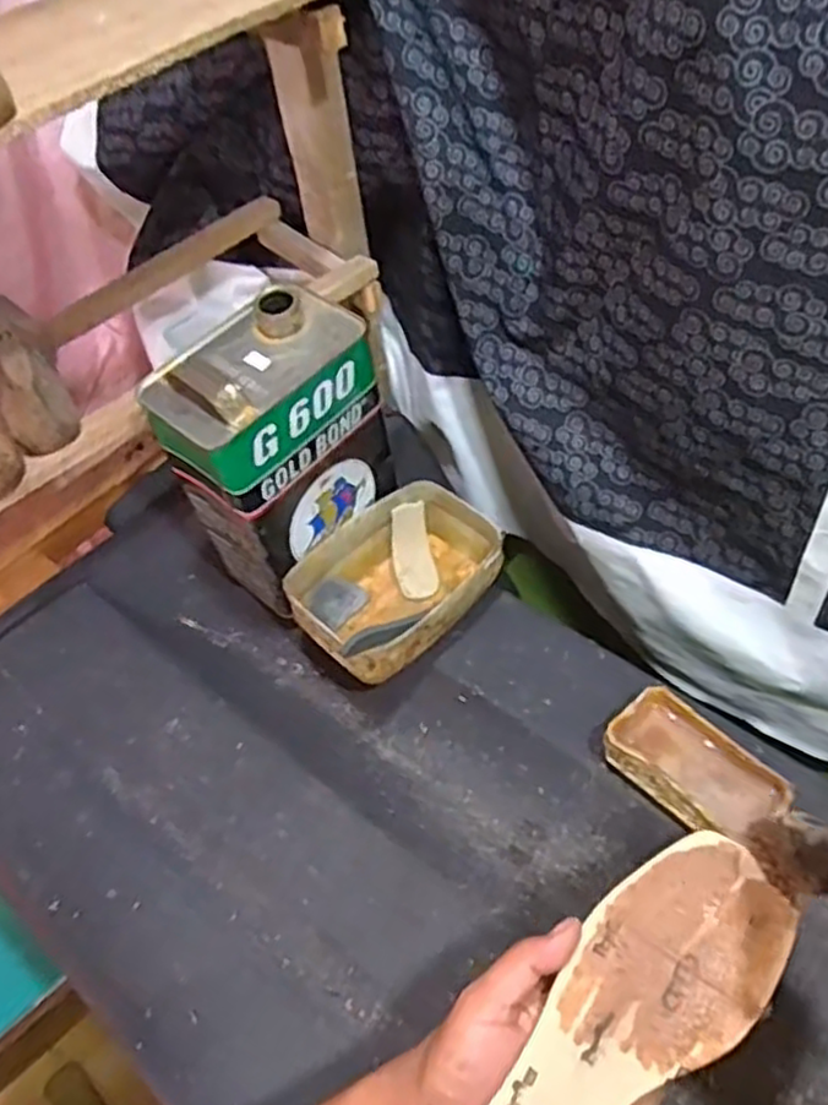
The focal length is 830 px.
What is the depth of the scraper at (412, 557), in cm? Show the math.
Opposite edges: (402, 503), (422, 600)
True size ~ 9.2 cm
Size in pixels = sqrt((422 - 402)**2 + (600 - 503)**2) = 99 px
Depth = focal length * true size / size in pixels = 830 * 9.2 / 99 = 77.1 cm
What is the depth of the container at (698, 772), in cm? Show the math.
Opposite edges: (630, 701), (779, 816)
True size ~ 13.9 cm
Size in pixels = sqrt((779 - 630)**2 + (816 - 701)**2) = 188 px
Depth = focal length * true size / size in pixels = 830 * 13.9 / 188 = 61.4 cm
